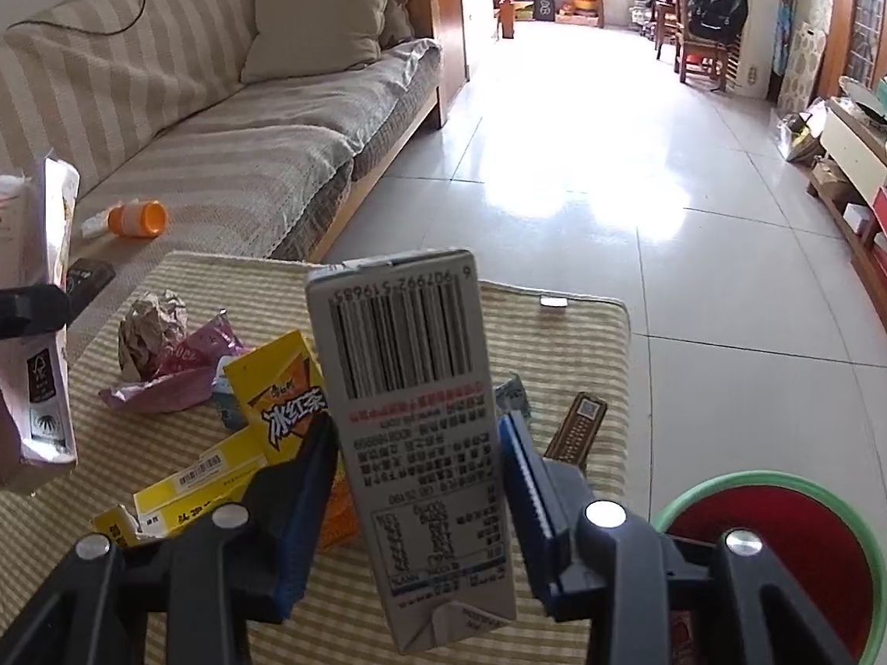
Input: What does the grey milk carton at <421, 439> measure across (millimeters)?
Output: That'd be about 34 mm.
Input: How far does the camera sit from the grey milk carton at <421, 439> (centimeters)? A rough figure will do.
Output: Somewhere near 10 cm.
